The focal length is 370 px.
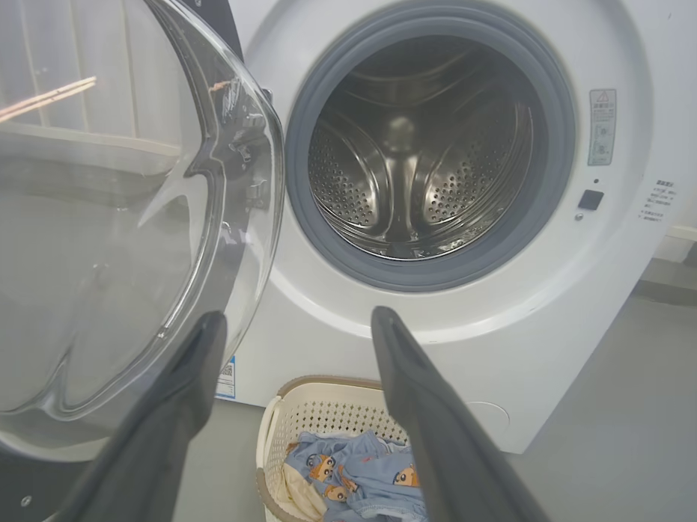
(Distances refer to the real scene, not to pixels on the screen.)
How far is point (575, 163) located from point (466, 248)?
0.154 meters

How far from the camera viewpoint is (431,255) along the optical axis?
0.515 metres

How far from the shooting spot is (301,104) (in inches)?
15.97

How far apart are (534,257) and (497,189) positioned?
0.100 m

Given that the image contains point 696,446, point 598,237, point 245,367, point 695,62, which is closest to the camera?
point 695,62

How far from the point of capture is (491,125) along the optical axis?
0.437 meters

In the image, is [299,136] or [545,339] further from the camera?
[545,339]

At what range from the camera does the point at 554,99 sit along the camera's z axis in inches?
15.84

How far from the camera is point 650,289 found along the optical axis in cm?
130.7

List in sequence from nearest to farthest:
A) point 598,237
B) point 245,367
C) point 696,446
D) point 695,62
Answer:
point 695,62 → point 598,237 → point 245,367 → point 696,446

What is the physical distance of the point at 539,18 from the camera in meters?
0.364

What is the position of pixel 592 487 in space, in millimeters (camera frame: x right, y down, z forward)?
(400, 374, 637)

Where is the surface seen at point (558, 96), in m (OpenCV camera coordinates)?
(0.219, -0.173, 0.401)

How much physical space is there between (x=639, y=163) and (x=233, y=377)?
609 millimetres

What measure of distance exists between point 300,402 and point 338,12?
1.689 feet

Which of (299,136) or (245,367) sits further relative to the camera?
(245,367)

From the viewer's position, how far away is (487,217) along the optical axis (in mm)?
489

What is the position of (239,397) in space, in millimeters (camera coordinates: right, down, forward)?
(-187, 235, 618)

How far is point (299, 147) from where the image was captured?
0.426 meters

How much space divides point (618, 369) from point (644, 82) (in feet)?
2.614

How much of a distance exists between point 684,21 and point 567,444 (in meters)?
0.667

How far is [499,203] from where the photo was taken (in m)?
0.478

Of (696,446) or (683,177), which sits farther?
(696,446)
